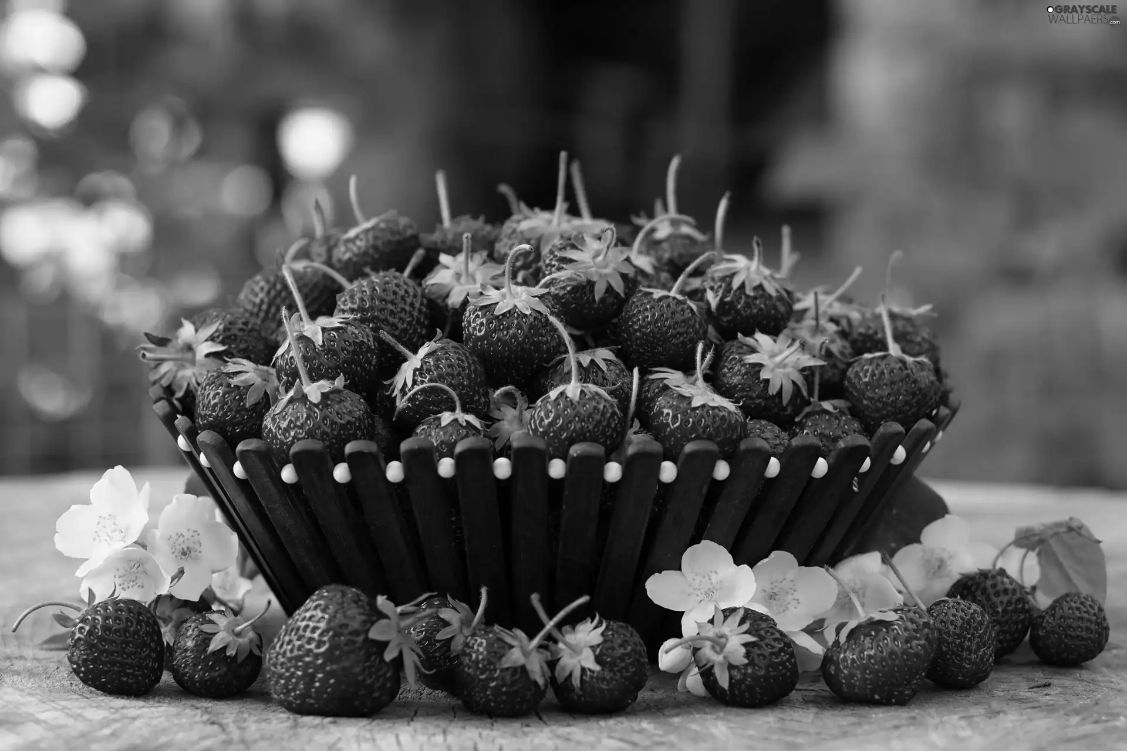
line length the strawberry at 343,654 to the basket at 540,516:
59 mm.
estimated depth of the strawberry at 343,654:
408 mm.
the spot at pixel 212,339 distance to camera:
472 mm.
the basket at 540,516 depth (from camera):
433 mm.
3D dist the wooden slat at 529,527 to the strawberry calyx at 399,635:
44 mm.
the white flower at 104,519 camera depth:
476 mm.
